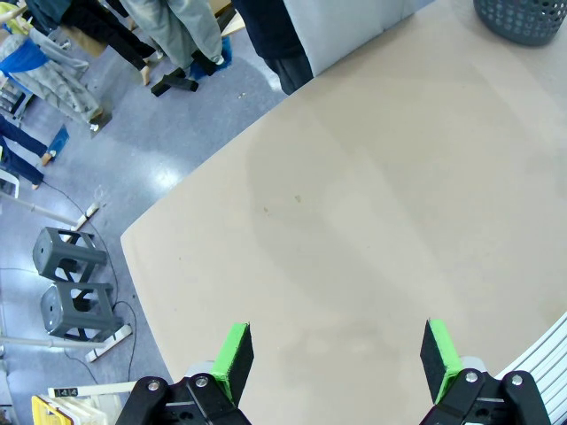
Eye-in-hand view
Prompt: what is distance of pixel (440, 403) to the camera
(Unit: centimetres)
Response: 7.2 cm

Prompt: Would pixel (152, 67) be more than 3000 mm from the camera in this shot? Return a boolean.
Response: False

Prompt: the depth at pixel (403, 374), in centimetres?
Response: 38.6 cm

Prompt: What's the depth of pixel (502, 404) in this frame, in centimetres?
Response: 6.7 cm

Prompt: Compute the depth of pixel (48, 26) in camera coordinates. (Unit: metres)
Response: 1.401 m

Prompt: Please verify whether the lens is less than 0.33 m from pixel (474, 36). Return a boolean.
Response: False

